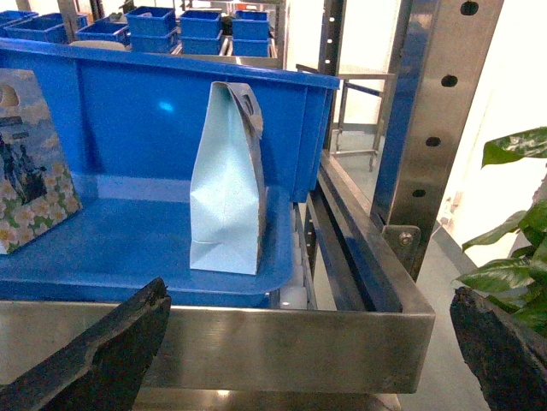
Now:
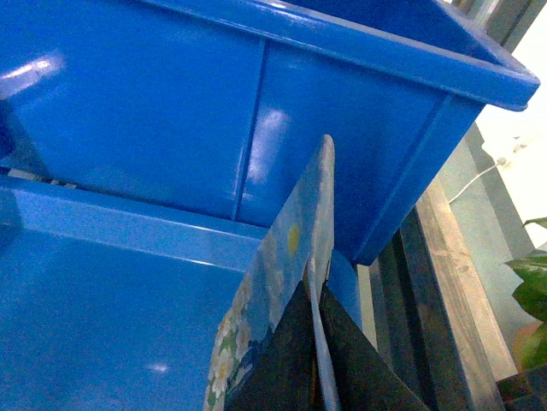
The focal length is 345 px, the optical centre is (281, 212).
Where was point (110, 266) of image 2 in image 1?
[153, 204]
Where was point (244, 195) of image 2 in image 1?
hidden
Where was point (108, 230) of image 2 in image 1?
[151, 188]
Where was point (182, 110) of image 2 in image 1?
[192, 110]
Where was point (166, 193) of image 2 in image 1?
[183, 163]
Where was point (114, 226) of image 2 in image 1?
[154, 184]
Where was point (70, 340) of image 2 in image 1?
[138, 222]
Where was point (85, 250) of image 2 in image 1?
[137, 200]
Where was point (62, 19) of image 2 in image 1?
[141, 76]
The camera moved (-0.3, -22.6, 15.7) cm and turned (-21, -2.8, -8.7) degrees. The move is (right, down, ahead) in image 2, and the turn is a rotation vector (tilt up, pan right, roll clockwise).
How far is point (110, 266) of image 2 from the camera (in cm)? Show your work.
Same point in image 1: (153, 204)
Lens distortion: small
Without the rotation = (153, 204) rotated by (21, 2.8, 8.7) degrees = (174, 52)
Shift in y = 52 - 266 = -214 px
Pixels from centre = 52 - 212 = -160 px
Depth = (focal length * move down - pixels from centre * move ahead) / shift = (345 * (-22.6) - (-160) * 15.7) / (-214) = (-7797 - (-2512)) / (-214) = -5285 / (-214) = 24.7 cm
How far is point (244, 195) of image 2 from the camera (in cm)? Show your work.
Same point in image 1: hidden, so can't triangulate
Depth ≈ 23.9 cm
